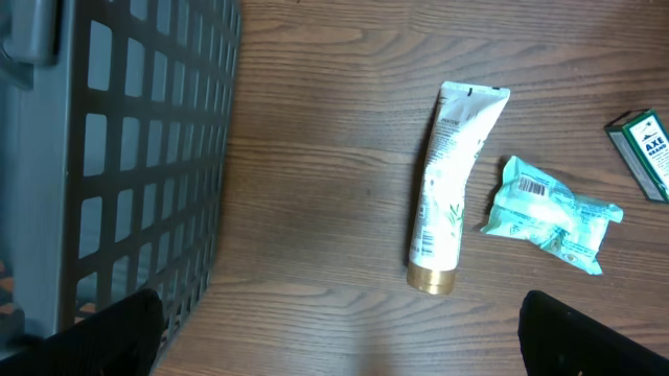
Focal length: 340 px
Sliding a ruler held flat across the picture from its bottom edge upward, which of the teal packet at column 556, row 218 or the white tube does the ruler reach first?
the teal packet
If you slide a card upward over the picture from the bottom, which of the teal packet at column 556, row 218 or the white tube disappears sooner?
the teal packet
If you covered the half of the photo that does show the part of the small green-bordered cardboard box at column 638, row 132, which half would stay visible, right or left?
left
